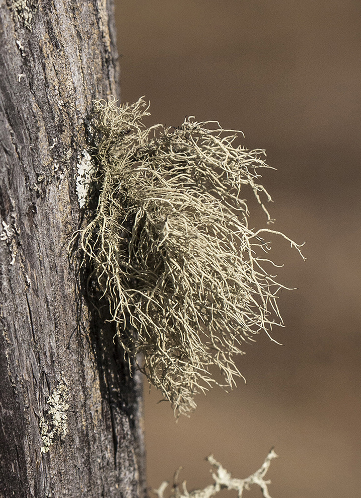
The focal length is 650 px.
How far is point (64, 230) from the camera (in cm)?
14.9
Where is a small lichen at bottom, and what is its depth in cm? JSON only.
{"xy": [54, 418], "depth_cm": 15.1}
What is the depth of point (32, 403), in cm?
14.7
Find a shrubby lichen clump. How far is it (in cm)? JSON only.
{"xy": [178, 246], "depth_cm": 14.9}
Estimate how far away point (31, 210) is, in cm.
14.3
